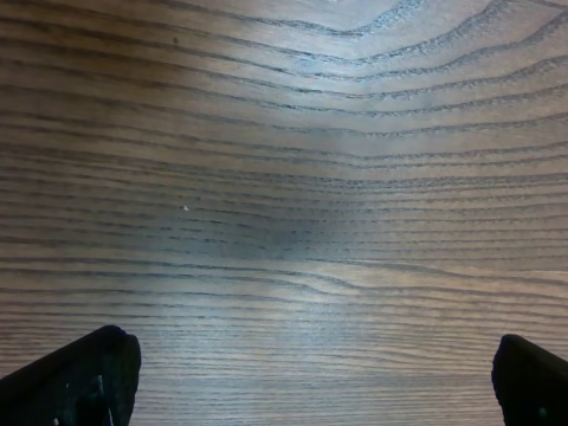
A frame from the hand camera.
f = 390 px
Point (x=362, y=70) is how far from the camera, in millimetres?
147 mm.
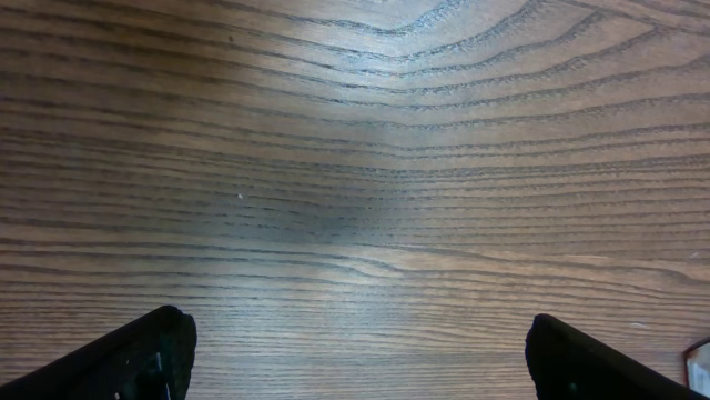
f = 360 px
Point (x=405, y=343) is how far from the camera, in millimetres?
210 mm.
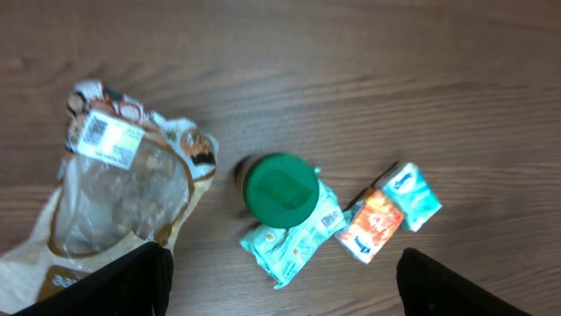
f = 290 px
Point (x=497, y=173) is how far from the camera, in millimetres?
411 mm.
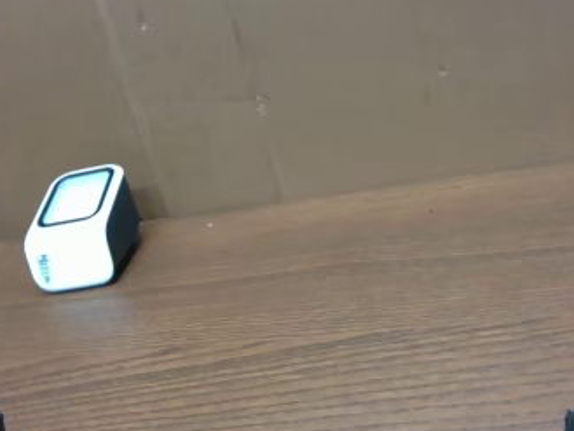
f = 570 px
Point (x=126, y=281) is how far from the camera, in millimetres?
564 mm.
